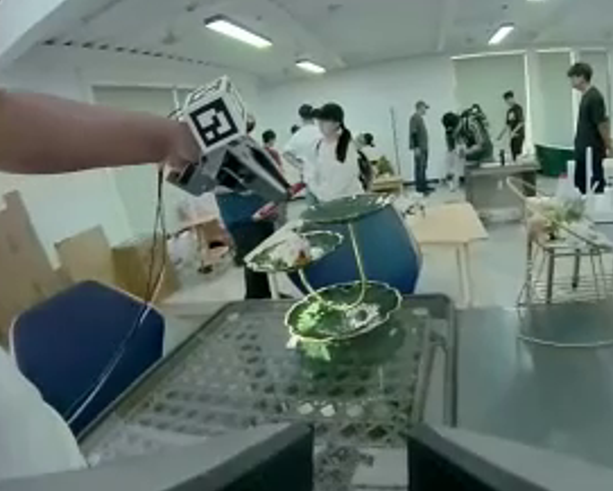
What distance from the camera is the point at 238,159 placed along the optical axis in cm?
47.7

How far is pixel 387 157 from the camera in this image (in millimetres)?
5491

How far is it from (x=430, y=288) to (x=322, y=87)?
4306mm

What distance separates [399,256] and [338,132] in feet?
5.37

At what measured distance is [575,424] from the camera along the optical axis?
885 millimetres

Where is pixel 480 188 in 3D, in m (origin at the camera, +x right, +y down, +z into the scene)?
(1.974, -0.674, 3.571)

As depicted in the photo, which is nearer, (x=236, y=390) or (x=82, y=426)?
(x=236, y=390)

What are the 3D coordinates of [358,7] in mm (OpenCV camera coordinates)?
(546, -2924, 3723)

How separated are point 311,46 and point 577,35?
174.31 inches

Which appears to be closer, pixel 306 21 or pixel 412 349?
pixel 412 349

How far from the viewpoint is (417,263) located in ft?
3.30

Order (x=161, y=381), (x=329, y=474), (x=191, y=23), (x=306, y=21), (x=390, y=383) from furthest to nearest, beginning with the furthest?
(x=306, y=21) > (x=191, y=23) > (x=161, y=381) > (x=390, y=383) > (x=329, y=474)

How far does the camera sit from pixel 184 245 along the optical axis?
4.72 metres

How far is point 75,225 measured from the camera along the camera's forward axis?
331.7 centimetres

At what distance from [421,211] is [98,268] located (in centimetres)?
330.4

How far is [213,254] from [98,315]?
3.70 metres

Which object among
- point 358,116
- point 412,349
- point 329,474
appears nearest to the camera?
point 329,474

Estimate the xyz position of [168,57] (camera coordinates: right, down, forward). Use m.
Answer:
(-2.066, -2.714, 4.632)

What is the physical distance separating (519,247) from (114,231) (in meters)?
4.30

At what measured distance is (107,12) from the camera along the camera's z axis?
8.808ft

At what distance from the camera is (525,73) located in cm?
468.3

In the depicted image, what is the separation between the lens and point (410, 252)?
3.269 ft

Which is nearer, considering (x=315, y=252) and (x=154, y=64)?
(x=315, y=252)
